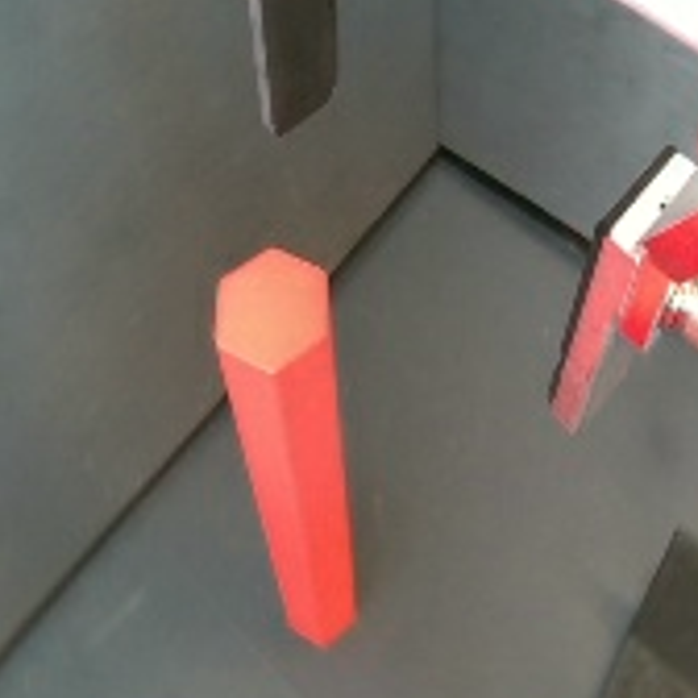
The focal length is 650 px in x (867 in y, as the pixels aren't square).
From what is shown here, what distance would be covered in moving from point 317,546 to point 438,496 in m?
0.100

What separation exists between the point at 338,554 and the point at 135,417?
125 mm

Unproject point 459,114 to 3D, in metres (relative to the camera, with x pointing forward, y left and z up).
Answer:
(0.413, -0.070, 0.112)

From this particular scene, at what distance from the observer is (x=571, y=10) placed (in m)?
0.372

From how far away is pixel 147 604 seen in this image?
0.967 ft

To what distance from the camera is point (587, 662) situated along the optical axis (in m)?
0.269

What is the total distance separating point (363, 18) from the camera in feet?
1.260

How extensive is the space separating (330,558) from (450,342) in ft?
0.475

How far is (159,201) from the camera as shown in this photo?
0.322m

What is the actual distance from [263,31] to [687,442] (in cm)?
27.9

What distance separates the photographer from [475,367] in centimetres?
34.5

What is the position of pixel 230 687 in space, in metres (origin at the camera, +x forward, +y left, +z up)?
(0.275, 0.050, -0.107)

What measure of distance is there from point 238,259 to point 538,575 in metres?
0.188

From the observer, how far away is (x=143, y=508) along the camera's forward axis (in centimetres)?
31.7

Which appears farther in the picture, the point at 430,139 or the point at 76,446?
the point at 430,139

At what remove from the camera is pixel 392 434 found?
1.079 feet

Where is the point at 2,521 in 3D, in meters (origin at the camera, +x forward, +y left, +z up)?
(0.282, 0.147, -0.055)

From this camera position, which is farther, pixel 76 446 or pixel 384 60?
pixel 384 60

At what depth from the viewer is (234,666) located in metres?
0.279

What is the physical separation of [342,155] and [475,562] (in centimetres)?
18.8

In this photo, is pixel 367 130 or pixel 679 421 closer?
pixel 679 421

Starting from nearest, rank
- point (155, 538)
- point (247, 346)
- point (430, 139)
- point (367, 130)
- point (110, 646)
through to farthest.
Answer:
point (247, 346) → point (110, 646) → point (155, 538) → point (367, 130) → point (430, 139)

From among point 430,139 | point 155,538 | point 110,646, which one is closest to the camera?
point 110,646
